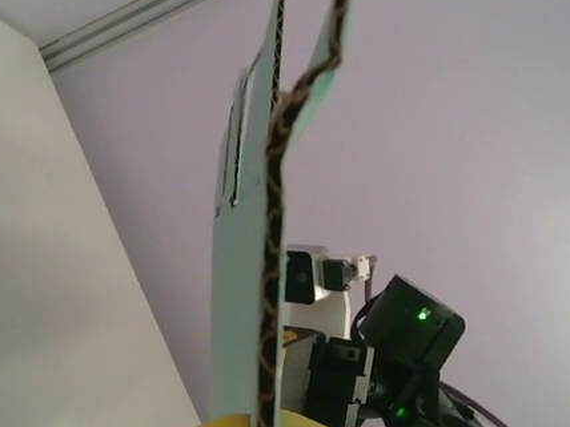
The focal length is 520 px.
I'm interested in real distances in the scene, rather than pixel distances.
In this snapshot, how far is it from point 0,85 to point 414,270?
60.4cm

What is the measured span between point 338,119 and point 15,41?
1.499 ft

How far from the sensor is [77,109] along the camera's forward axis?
2.621 ft

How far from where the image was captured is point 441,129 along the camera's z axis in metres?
0.783

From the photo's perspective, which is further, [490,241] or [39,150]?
[490,241]

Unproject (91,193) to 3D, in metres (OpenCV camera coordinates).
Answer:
(-0.272, -0.028, 0.719)

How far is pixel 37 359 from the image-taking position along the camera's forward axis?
16.60 inches

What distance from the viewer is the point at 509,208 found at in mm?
785

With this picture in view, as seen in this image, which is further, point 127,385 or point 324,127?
point 324,127

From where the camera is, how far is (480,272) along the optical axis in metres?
0.789

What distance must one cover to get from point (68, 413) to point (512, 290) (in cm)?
63.7

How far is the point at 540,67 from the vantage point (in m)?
0.780

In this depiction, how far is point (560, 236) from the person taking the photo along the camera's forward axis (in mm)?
785

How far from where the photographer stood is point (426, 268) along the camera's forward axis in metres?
0.790

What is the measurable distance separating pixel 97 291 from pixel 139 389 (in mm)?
125

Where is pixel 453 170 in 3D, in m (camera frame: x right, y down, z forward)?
(0.245, -0.061, 0.785)

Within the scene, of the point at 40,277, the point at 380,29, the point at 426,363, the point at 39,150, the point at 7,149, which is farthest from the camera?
the point at 380,29
